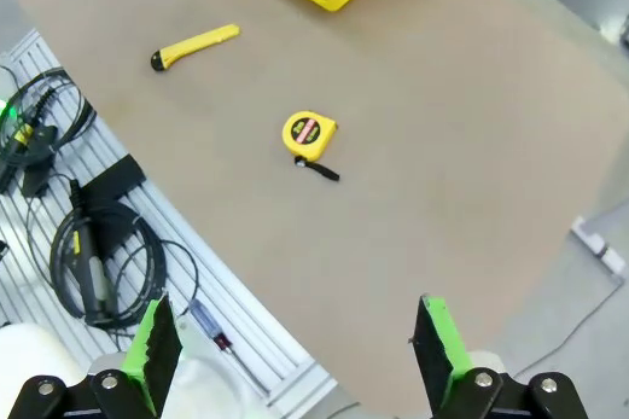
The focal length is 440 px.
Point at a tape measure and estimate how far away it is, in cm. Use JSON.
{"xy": [308, 131], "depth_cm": 55.3}
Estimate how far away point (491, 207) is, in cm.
50.9
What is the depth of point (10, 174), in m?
0.786
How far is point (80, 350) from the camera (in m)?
0.661
